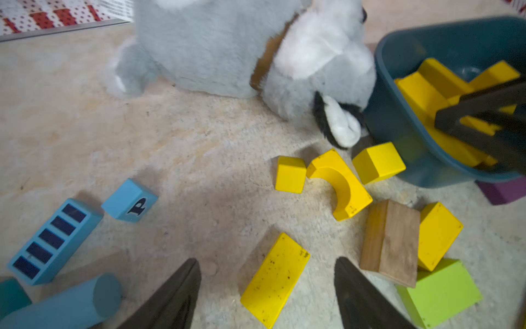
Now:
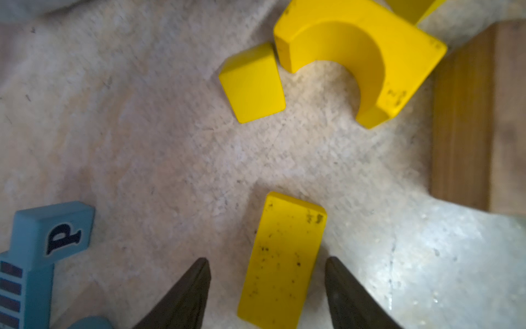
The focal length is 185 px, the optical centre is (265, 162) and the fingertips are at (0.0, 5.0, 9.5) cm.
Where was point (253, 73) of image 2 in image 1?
[294, 171]
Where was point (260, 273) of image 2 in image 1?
[265, 276]
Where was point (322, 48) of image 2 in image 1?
[326, 175]
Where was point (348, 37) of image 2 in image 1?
[338, 177]
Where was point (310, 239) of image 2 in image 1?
[299, 264]
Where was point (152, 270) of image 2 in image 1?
[180, 257]
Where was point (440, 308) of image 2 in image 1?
out of view
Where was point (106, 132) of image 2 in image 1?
[192, 157]
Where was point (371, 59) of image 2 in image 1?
[345, 190]
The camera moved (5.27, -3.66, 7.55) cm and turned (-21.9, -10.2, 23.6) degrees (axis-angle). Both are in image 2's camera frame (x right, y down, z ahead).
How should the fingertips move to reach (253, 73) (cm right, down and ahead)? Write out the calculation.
In image 1: (294, 171)
Lens distortion: small
Corrected for the turn = (294, 171) rotated by (21.9, 10.2, -23.6) degrees = (318, 77)
Disparity in x = 318 - 253 = 65 px
Pixels from centre = 318 - 265 = 53 px
Depth = (focal length × move right - pixels from centre × move ahead) / disparity = (185 × 5.27 - 53 × 7.55) / 65 = (974.95 - 400.15) / 65 = 574.8 / 65 = 8.8 cm
Right of the camera ≈ -0.6 cm
Down from the camera ≈ -4.0 cm
Offset = (right, down, depth) - fingertips = (-0.6, -4.0, 8.8) - (0.0, 5.0, 9.5) = (-0.6, -9.0, -0.7) cm
Between the fingers? no
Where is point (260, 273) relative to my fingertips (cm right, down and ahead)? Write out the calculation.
In image 1: (265, 276)
Lens distortion: small
Corrected for the turn = (265, 276) rotated by (21.9, 10.2, -23.6) degrees = (323, 183)
Disparity in y = 183 - 273 = -90 px
Pixels from centre = 183 - 162 = 21 px
Depth = (focal length × move down - pixels from centre × move ahead) / disparity = (185 × (-3.66) - 21 × 7.55) / (-90) = (-677.1 - 158.55) / (-90) = -835.65 / (-90) = 9.3 cm
Right of the camera ≈ -0.2 cm
Down from the camera ≈ 5.2 cm
Offset = (right, down, depth) - fingertips = (-0.2, 5.2, 9.3) - (0.0, 5.0, 9.5) = (-0.2, 0.2, -0.2) cm
Between the fingers? yes
